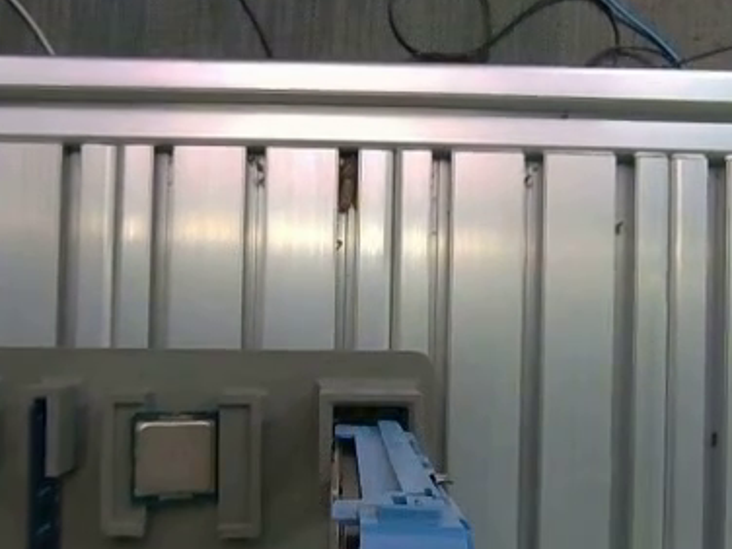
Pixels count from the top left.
measured depth of the small silver chip (centimetres): 31
the small silver chip est. width (centimetres): 3
